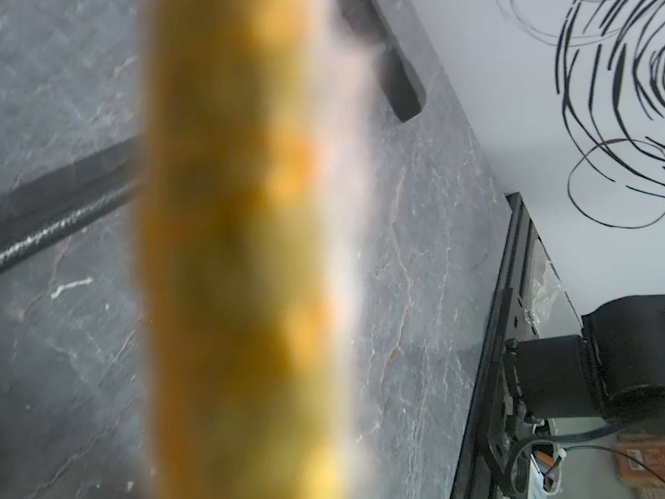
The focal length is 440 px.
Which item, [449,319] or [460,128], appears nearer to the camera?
[449,319]

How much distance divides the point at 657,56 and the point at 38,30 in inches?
24.65

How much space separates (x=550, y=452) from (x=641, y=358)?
0.16 metres

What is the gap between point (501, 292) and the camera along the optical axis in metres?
0.49

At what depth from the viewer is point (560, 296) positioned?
65.3 centimetres

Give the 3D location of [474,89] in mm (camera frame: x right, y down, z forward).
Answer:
(195, -210, 617)

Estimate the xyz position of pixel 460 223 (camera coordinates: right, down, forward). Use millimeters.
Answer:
(129, -26, 466)

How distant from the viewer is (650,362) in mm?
343

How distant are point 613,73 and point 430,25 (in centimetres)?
22.8

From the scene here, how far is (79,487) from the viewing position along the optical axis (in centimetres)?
14.5

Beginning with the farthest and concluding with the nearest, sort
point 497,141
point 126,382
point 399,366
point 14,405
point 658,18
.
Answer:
1. point 497,141
2. point 658,18
3. point 399,366
4. point 126,382
5. point 14,405

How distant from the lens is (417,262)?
37.1 centimetres

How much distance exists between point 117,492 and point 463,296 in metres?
0.33

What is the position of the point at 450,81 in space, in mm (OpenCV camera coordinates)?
(150, -204, 568)

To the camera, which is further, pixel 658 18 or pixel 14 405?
pixel 658 18

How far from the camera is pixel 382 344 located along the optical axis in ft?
0.99

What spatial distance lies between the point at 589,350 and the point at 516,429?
0.09m

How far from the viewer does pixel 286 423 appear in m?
0.09

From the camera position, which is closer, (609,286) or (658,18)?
(658,18)

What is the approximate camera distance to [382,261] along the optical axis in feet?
1.08

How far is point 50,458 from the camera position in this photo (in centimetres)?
13.9

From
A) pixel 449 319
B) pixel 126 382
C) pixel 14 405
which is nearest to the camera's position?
pixel 14 405

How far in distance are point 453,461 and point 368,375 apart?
0.11 meters
